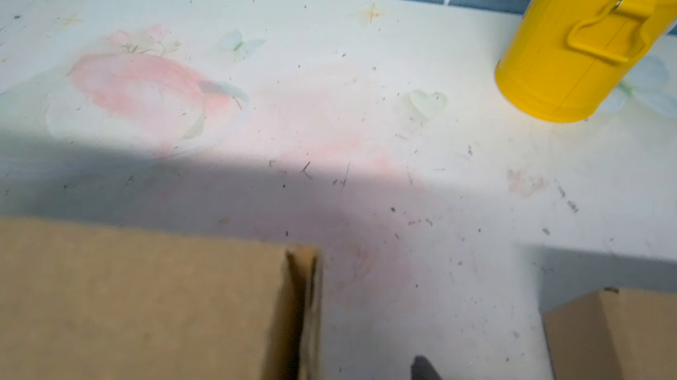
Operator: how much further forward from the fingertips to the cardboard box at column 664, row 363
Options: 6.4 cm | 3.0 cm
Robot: 3.0 cm
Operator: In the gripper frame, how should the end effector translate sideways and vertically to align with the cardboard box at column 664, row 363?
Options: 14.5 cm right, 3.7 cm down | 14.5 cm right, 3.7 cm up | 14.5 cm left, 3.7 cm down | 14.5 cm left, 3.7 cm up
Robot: 14.5 cm right, 3.7 cm down
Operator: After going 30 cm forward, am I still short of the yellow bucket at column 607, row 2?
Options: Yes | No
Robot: No
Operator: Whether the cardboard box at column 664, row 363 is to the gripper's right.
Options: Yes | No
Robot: Yes
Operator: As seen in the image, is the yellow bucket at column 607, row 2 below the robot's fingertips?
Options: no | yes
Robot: no
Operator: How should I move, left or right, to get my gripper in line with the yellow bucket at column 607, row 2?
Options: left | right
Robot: right
